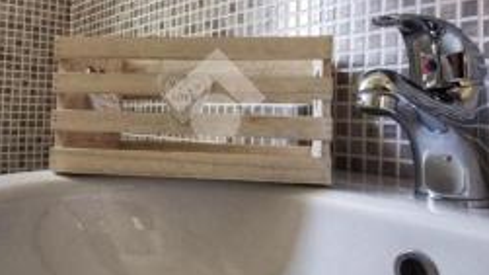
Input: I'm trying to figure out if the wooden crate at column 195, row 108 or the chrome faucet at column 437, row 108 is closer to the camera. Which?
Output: It looks like the chrome faucet is nearer.
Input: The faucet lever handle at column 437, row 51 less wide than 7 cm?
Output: Yes.
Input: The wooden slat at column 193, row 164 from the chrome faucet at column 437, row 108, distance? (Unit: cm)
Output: I get 18.9 cm.
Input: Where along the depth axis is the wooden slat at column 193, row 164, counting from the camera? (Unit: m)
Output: 0.481 m or so.
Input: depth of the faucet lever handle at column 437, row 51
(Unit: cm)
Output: Somewhere near 43.7 cm.
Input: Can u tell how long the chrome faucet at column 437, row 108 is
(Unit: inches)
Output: About 5.6 in.
